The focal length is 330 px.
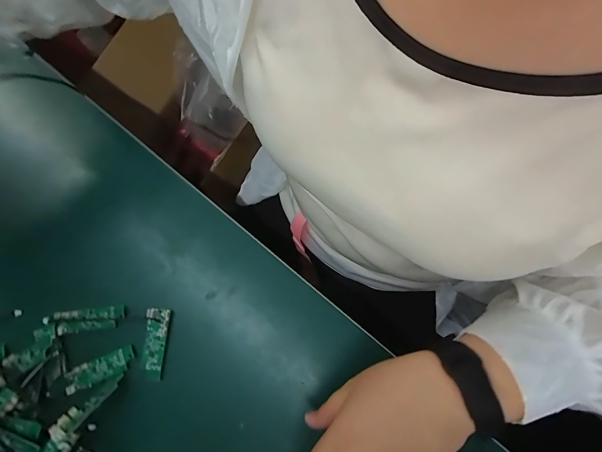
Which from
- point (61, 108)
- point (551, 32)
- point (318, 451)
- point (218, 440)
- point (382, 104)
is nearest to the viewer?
point (551, 32)

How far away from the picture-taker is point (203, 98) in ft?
2.226

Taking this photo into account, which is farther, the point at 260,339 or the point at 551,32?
the point at 260,339

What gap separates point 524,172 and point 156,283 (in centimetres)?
35.1

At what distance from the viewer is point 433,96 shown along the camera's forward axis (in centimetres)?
18.2

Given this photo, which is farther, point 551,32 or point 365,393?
point 365,393

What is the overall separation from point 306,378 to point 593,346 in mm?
237

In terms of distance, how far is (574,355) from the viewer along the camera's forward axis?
0.227 meters

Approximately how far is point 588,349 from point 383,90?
0.729 ft

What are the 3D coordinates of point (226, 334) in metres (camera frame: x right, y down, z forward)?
(-0.080, 0.116, 0.351)

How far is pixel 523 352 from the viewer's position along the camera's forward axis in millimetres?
229

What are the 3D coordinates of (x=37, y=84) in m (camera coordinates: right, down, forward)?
(-0.323, -0.173, 0.402)

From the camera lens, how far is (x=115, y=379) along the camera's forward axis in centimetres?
33.1

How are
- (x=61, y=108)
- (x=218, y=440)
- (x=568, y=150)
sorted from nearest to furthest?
(x=568, y=150)
(x=218, y=440)
(x=61, y=108)

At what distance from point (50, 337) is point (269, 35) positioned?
36.4 centimetres

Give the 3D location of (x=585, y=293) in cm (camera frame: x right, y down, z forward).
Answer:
(21.6, 5.1, 24.9)

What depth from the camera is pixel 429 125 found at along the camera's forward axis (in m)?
0.192

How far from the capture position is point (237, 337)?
0.349m

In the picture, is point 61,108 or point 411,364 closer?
point 411,364

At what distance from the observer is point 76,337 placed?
35.1 centimetres

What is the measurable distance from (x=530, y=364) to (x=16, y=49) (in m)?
0.513

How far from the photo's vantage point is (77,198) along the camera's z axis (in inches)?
19.70

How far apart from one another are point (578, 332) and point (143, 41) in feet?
2.849
